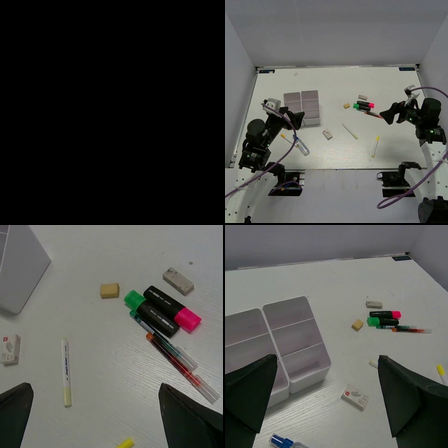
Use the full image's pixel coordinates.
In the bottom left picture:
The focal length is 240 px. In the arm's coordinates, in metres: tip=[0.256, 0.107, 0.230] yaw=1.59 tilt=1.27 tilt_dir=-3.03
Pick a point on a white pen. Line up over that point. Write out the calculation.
White pen: pixel (67, 372)
Going straight down, the gripper lands at: (143, 425)
Offset right in the image ≈ -0.121 m
Offset up in the image ≈ 0.089 m
Image right, in the arm's axes = (cos(yaw), sin(yaw)) = (cos(1.59), sin(1.59)) = (-0.019, 1.000)
Image up, in the arm's axes = (-sin(yaw), cos(yaw)) = (-1.000, -0.019)
Move = offset right × image right + offset up × image up = -0.121 × (-0.019, 1.000) + 0.089 × (-1.000, -0.019) = (-0.087, -0.123) m
New position = tip + move = (0.256, 0.107) + (-0.087, -0.123) = (0.169, -0.016) m
Length of the move = √((-0.087)² + (-0.123)²) = 0.151 m
Lined up already (within 0.02 m)? 0.151 ≥ 0.02, so no
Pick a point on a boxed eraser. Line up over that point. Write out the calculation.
Boxed eraser: pixel (10, 348)
Going straight down, the gripper lands at: (143, 425)
Offset right in the image ≈ -0.235 m
Offset up in the image ≈ 0.142 m
Image right, in the arm's axes = (cos(yaw), sin(yaw)) = (cos(1.59), sin(1.59)) = (-0.019, 1.000)
Image up, in the arm's axes = (-sin(yaw), cos(yaw)) = (-1.000, -0.019)
Move = offset right × image right + offset up × image up = -0.235 × (-0.019, 1.000) + 0.142 × (-1.000, -0.019) = (-0.138, -0.238) m
New position = tip + move = (0.256, 0.107) + (-0.138, -0.238) = (0.118, -0.131) m
Length of the move = √((-0.138)² + (-0.238)²) = 0.275 m
Lined up already (within 0.02 m)? 0.275 ≥ 0.02, so no
